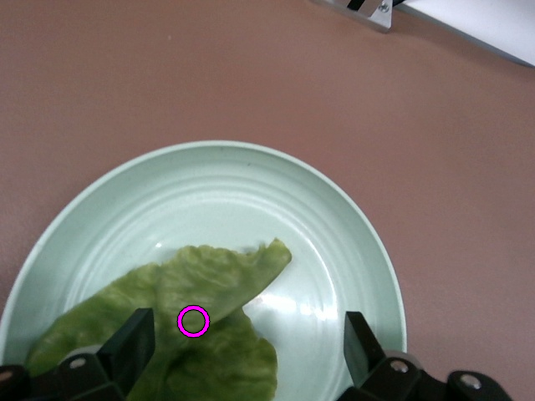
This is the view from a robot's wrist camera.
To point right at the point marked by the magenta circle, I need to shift 2.6 cm to the left and 0.7 cm up.
